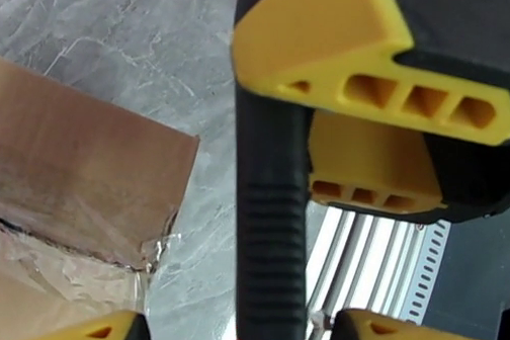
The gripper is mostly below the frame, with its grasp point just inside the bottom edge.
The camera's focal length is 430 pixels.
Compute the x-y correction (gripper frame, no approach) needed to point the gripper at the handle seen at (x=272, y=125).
right by 4 mm / up by 41 mm
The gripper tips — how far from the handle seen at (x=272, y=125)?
47 mm
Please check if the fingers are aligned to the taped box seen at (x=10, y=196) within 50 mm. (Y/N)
N
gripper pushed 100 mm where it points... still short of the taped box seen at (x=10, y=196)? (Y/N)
N
